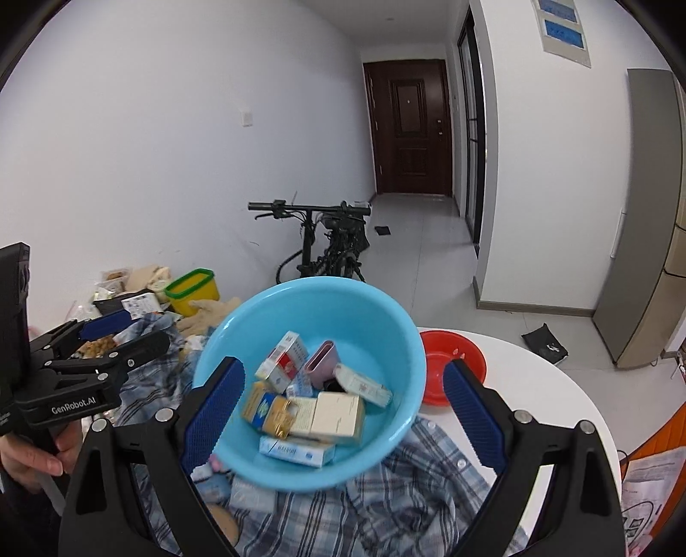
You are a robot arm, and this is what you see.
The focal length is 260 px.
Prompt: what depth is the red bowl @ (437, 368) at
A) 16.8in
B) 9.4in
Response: A)

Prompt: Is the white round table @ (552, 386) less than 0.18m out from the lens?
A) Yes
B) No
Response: B)

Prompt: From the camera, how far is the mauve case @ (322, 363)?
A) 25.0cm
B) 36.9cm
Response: B)

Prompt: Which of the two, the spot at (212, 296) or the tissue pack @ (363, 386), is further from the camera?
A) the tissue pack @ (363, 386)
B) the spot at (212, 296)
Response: B)

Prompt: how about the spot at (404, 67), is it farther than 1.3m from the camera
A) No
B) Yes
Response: B)

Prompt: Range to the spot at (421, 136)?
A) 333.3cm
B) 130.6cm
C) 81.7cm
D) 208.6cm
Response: A)

